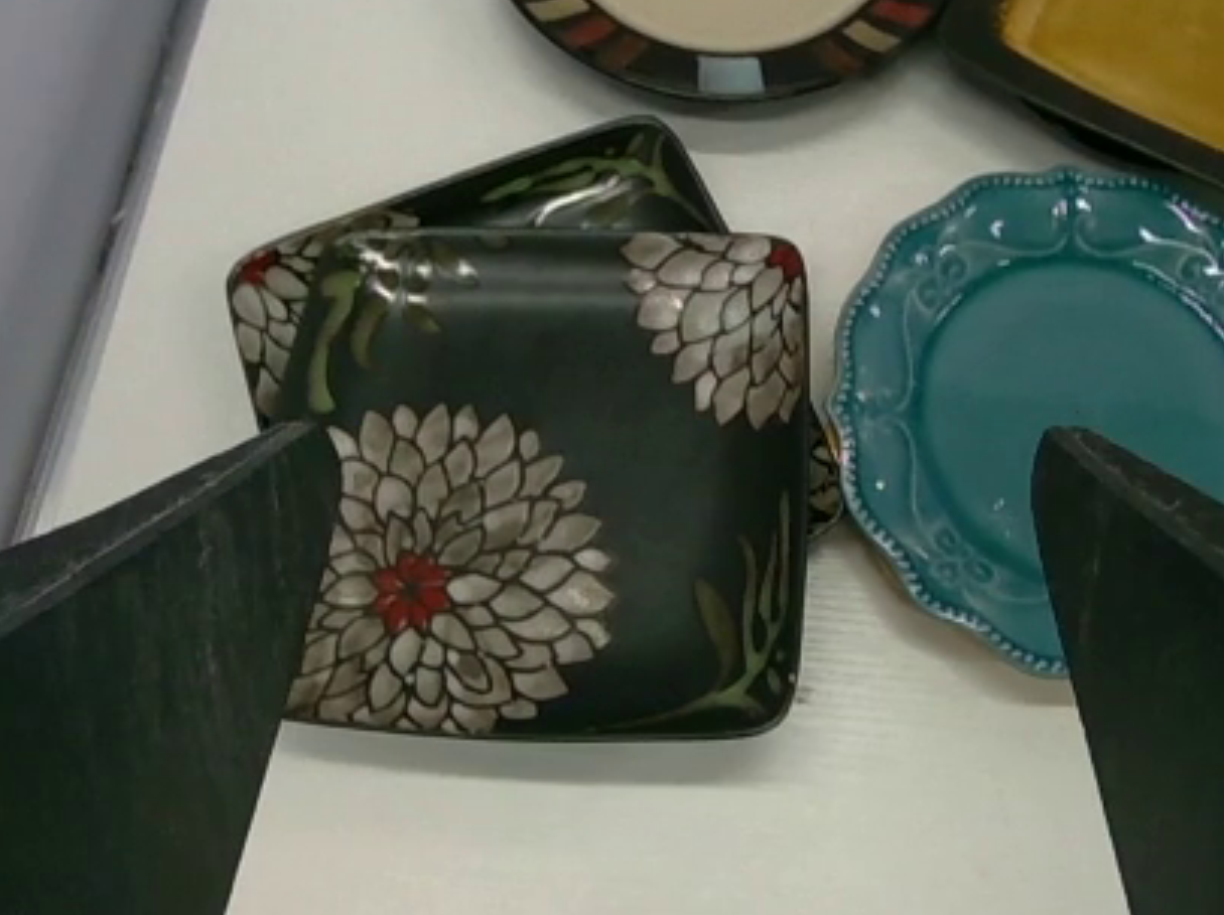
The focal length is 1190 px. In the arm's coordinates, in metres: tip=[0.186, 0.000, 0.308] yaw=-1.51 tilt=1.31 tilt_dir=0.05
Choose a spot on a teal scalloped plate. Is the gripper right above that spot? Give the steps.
Teal scalloped plate: at (1047, 300)
Spot straight below the gripper: (685, 689)
Offset right in the image ≈ 0.140 m
Offset up in the image ≈ 0.153 m
Image right, in the arm's axes = (cos(yaw), sin(yaw)) = (cos(-1.51), sin(-1.51)) = (0.061, -0.998)
Image up, in the arm's axes = (-sin(yaw), cos(yaw)) = (0.998, 0.061)
Move = offset right · image right + offset up · image up = 0.140 · (0.061, -0.998) + 0.153 · (0.998, 0.061) = (0.161, -0.130) m
New position = tip + move = (0.186, 0.000) + (0.161, -0.130) = (0.347, -0.130) m
Distance to move = √(0.161² + (-0.130)²) = 0.207 m
Lined up (within 0.02 m)? 0.207 ≥ 0.02, so no
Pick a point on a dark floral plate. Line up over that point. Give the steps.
Dark floral plate: at (563, 412)
Spot straight below the gripper: (685, 689)
Offset right in the image ≈ -0.048 m
Offset up in the image ≈ 0.102 m
Image right, in the arm's axes = (cos(yaw), sin(yaw)) = (cos(-1.51), sin(-1.51)) = (0.061, -0.998)
Image up, in the arm's axes = (-sin(yaw), cos(yaw)) = (0.998, 0.061)
Move = offset right · image right + offset up · image up = -0.048 · (0.061, -0.998) + 0.102 · (0.998, 0.061) = (0.099, 0.054) m
New position = tip + move = (0.186, 0.000) + (0.099, 0.054) = (0.285, 0.054) m
Distance to move = √(0.099² + 0.054²) = 0.113 m
Lined up to begin with (within 0.02 m)? 0.113 ≥ 0.02, so no
